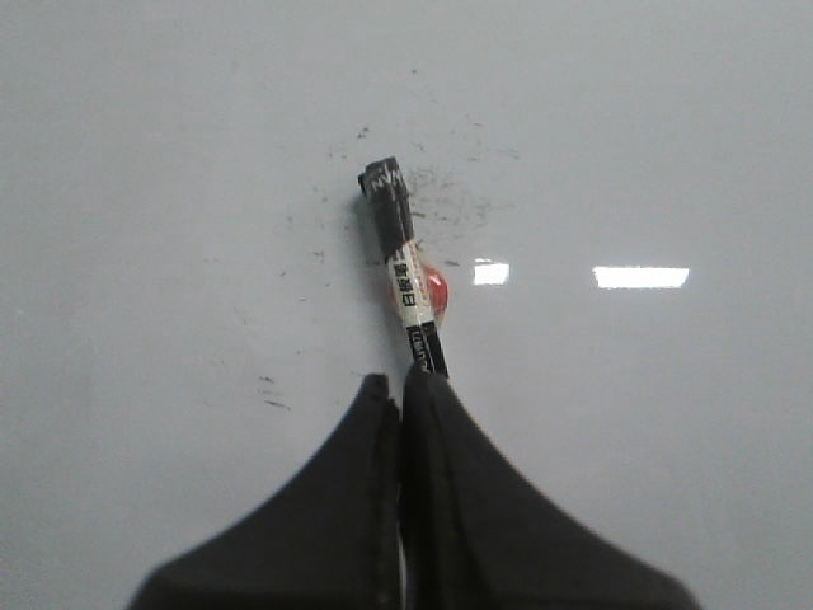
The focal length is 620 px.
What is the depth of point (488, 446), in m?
0.094
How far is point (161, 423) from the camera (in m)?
0.312
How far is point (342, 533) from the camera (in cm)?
6.7
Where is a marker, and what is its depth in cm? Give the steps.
Location: (382, 184)
Endpoints: (389, 275), (422, 265)
Apparent span = √((422 - 389)² + (275 - 265)²) = 34 px
True span ≈ 1.6 cm
Distance from the camera = focal length · true span / apparent span = 620 · 1.6 / 34 = 29.2 cm
